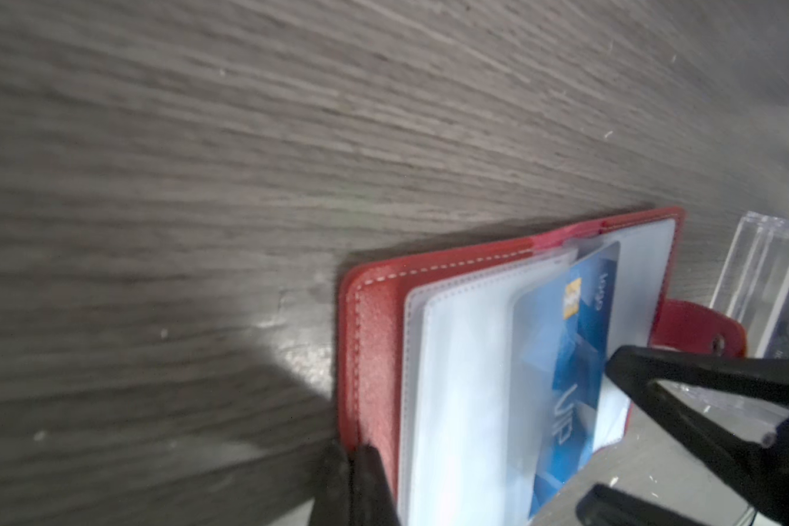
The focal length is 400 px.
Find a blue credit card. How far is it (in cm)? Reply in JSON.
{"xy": [560, 315], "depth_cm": 11.8}
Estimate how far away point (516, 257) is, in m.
0.104
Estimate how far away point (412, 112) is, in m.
0.080
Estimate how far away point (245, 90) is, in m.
0.062
